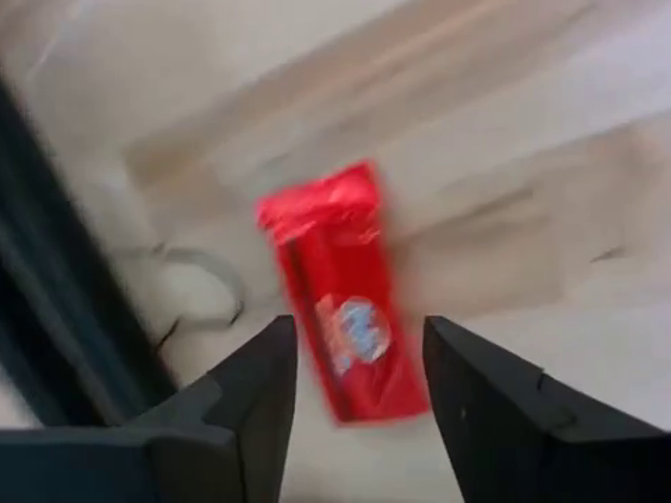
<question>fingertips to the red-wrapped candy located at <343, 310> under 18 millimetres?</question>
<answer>No.</answer>
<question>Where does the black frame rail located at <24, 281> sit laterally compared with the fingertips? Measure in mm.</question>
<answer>Left 125 millimetres.</answer>
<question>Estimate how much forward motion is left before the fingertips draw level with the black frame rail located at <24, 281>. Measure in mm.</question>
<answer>Approx. 63 millimetres.</answer>
